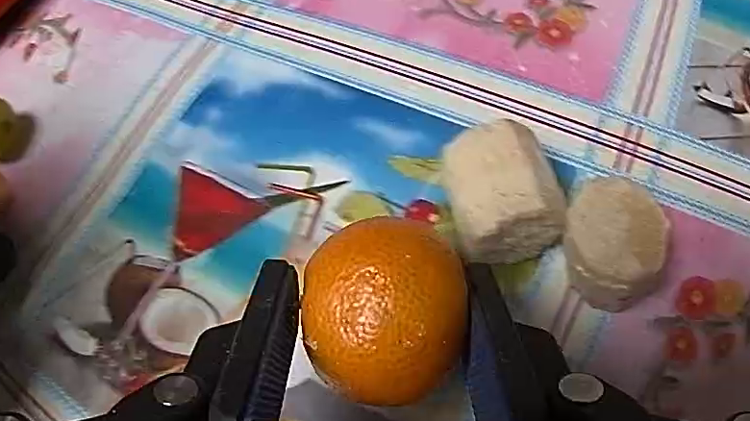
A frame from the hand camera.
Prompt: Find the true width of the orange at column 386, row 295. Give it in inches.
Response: About 1.2 inches

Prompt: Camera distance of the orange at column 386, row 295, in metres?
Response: About 0.103 metres

